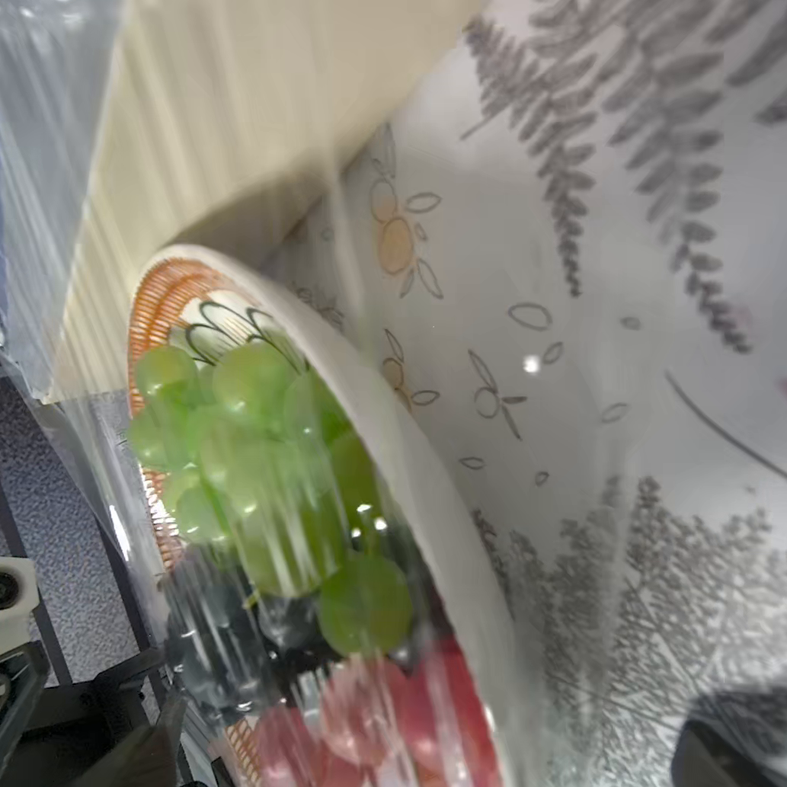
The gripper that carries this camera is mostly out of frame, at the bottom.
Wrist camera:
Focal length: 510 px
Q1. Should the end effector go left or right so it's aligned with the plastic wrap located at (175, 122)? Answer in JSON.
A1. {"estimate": "left"}

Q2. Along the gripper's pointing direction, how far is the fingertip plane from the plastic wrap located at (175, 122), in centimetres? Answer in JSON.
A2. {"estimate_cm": 4.9}

